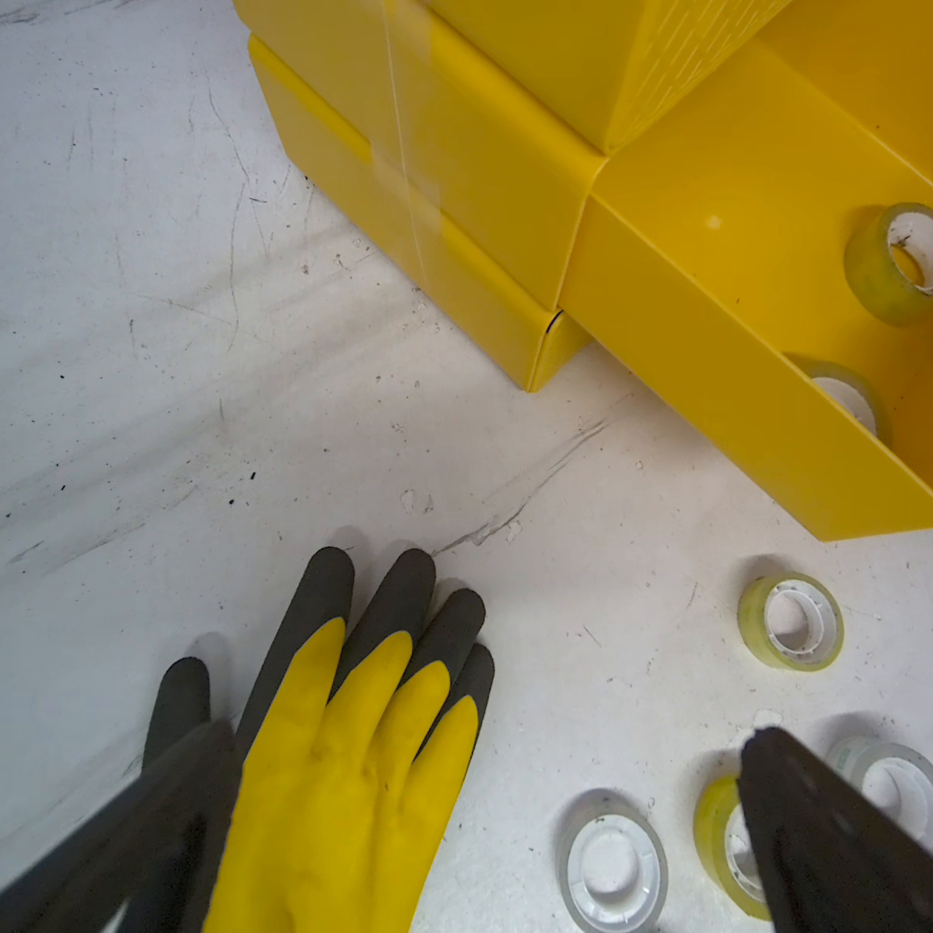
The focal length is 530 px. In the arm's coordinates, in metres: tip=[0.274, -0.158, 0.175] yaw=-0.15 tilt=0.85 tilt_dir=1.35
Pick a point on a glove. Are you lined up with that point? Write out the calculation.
Glove: at (344, 743)
Where the gripper would land, going straight down: (471, 712)
Offset right in the picture ≈ -0.051 m
Offset up in the picture ≈ -0.010 m
Picture right, in the arm's axes = (cos(yaw), sin(yaw)) = (cos(-0.15), sin(-0.15)) = (0.989, -0.149)
Picture up, in the arm's axes = (-sin(yaw), cos(yaw)) = (0.149, 0.989)
Move = offset right × picture right + offset up × picture up = -0.051 × (0.989, -0.149) + (-0.010) × (0.149, 0.989) = (-0.052, -0.002) m
Goal = tip + move = (0.274, -0.158) + (-0.052, -0.002) = (0.222, -0.160) m
Length of the move = √((-0.052)² + (-0.002)²) = 0.052 m
Lined up (within 0.02 m)? 0.052 ≥ 0.02, so no
